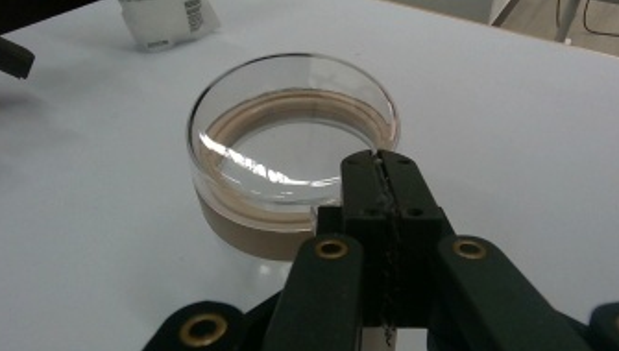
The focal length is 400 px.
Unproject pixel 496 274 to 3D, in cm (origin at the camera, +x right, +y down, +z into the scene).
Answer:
(3.0, 1.6, 6.3)

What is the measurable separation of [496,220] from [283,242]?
16.9cm

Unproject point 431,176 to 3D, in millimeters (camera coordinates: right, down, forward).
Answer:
(83, 1, 267)

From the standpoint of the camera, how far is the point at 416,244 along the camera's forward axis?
7.7cm

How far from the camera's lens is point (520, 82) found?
1.112ft

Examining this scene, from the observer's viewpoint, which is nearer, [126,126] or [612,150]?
[612,150]

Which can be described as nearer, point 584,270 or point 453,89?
point 584,270

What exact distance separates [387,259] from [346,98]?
0.105 m

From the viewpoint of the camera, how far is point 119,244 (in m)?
0.248

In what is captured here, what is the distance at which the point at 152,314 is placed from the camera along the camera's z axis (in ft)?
0.706

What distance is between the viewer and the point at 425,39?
403 millimetres

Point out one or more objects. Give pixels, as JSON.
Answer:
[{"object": "jar", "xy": [292, 137]}]

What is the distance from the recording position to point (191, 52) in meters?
0.408

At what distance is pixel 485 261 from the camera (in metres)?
0.066

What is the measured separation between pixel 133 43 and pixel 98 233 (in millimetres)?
249

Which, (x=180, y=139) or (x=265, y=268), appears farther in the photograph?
(x=180, y=139)

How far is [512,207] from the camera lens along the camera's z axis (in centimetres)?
24.3

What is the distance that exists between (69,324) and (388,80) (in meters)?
0.286
